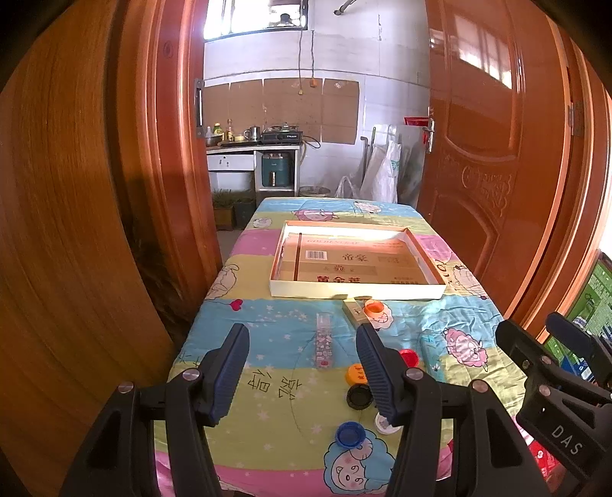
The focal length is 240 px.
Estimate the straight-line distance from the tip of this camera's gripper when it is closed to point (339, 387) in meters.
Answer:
0.160

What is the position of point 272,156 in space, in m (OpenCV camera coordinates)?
(-0.256, -0.899, 1.753)

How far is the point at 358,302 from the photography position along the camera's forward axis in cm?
36.4

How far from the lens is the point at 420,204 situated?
3.795 feet

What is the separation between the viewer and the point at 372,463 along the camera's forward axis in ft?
0.539

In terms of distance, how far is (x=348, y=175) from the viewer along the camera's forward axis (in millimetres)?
2126

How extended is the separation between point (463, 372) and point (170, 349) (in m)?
0.404

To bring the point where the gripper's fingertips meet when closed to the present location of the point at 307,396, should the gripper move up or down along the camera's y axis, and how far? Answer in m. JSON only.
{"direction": "down", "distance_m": 0.110}

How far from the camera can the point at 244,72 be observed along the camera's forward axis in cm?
161.1

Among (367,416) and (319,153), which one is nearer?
(367,416)

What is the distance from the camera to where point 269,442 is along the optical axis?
0.614 feet

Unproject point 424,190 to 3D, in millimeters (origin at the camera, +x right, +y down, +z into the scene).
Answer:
(644, -411, 1092)

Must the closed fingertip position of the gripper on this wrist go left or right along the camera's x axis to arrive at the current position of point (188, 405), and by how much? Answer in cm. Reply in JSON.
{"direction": "left", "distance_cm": 3.6}

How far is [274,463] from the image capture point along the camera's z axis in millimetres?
168

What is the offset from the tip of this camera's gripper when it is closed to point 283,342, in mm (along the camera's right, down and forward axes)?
(-27, 64, 167)

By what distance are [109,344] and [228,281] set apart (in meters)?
0.246

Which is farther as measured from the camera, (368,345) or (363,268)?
(363,268)

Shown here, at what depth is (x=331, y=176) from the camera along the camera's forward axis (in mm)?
2147

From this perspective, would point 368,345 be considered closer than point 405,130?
Yes

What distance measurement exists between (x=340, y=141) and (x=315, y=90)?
563 millimetres

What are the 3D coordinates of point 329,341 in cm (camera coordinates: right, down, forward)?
(3.5, 9.9, 30.3)

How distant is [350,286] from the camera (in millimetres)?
355

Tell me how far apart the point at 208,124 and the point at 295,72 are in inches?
39.28

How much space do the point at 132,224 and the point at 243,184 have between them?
1.951 meters

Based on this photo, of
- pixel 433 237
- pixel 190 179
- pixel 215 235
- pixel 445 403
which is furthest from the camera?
pixel 433 237

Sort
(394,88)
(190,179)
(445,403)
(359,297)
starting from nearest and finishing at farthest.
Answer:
1. (445,403)
2. (190,179)
3. (359,297)
4. (394,88)

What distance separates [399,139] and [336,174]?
0.740m
